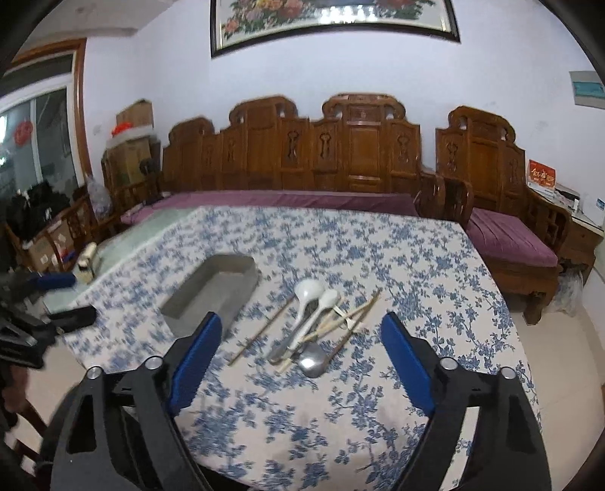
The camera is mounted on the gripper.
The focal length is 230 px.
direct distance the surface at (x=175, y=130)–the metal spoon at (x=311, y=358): 2.17 metres
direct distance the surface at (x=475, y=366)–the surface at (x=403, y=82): 1.52 metres
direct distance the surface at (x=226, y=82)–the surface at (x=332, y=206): 1.32 metres
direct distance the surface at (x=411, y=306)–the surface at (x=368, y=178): 1.11 metres
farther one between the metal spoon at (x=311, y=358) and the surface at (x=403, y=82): The surface at (x=403, y=82)
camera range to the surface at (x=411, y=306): 0.40 metres
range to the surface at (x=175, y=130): 1.66 metres
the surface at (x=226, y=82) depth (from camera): 1.37 metres
